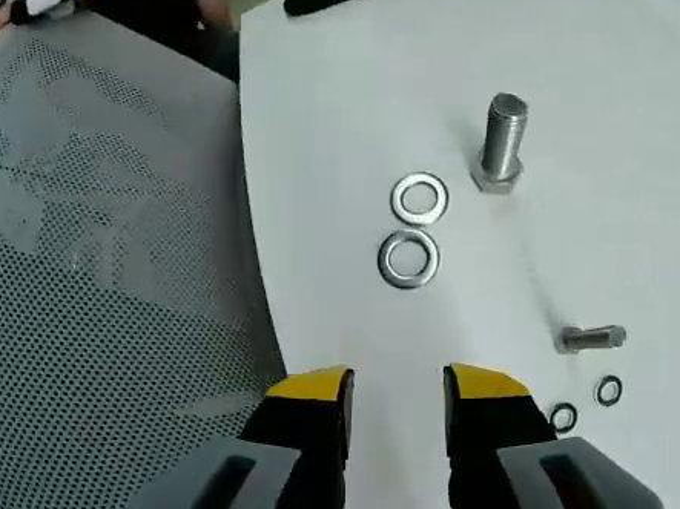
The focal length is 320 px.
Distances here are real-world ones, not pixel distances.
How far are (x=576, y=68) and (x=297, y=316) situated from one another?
0.971 ft

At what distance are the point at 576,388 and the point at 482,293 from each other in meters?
0.082

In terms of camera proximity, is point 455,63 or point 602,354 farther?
point 455,63

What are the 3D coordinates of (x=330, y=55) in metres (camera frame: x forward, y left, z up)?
(0.269, 0.014, 0.189)

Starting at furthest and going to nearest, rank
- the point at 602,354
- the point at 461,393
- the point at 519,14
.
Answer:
the point at 519,14 → the point at 602,354 → the point at 461,393

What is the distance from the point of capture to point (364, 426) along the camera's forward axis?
6.62 inches

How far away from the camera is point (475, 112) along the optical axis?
0.663 feet

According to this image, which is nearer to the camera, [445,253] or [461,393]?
[461,393]

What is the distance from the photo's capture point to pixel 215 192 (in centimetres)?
25.8

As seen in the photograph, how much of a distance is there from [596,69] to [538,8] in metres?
0.107

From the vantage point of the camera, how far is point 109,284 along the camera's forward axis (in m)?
0.162

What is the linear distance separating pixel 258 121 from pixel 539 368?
0.935 feet

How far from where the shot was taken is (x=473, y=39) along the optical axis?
224mm

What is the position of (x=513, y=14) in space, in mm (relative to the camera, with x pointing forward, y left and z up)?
(221, -165, 239)

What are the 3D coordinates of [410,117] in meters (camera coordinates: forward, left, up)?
(0.218, -0.050, 0.100)

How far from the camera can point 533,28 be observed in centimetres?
20.9

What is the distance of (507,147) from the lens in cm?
14.1

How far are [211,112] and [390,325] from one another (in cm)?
25.4

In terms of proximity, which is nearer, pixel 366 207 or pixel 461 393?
pixel 461 393

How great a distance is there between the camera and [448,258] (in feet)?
0.592

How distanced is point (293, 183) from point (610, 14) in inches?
15.42

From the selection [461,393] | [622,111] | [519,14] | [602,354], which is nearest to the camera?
[461,393]

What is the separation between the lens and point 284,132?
0.826 feet
